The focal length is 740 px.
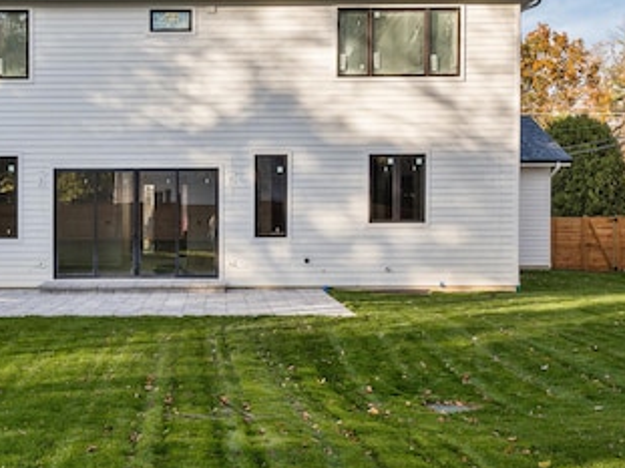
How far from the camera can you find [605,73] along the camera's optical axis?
42.1 metres

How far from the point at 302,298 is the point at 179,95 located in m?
4.75

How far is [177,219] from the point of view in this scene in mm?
14713

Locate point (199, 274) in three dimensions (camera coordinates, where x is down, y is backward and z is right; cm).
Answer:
(81, -1491, -230)

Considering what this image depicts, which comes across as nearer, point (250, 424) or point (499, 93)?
point (250, 424)

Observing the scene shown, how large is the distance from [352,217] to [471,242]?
2404 mm

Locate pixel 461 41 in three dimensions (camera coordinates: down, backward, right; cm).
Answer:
(-380, -1519, 286)

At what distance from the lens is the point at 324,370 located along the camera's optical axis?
8039mm

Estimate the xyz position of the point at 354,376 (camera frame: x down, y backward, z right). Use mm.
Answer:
(1481, -7845, 415)

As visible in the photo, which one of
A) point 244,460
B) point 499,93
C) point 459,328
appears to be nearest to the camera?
point 244,460

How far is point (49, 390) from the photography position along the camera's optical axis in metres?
6.58

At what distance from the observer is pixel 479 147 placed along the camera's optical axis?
15.3m

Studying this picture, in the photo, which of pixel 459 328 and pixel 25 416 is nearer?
pixel 25 416

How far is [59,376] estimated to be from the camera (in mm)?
7145

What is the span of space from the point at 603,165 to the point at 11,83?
70.5 ft

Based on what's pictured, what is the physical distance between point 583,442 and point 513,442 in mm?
484

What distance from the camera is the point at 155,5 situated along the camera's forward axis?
1449 cm

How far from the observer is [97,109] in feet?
47.0

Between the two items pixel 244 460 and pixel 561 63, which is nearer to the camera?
pixel 244 460

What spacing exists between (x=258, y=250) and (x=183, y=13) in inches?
195

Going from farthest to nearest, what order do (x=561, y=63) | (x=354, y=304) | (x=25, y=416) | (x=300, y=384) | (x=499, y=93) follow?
(x=561, y=63)
(x=499, y=93)
(x=354, y=304)
(x=300, y=384)
(x=25, y=416)

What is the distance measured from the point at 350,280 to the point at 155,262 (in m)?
3.94

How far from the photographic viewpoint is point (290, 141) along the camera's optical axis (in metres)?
14.8
